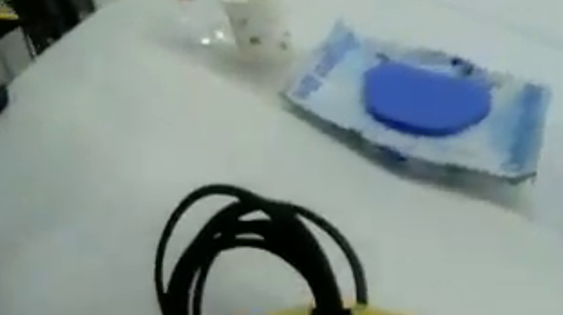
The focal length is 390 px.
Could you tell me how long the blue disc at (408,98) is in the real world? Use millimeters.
about 101 mm
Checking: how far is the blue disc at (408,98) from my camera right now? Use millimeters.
about 300 mm
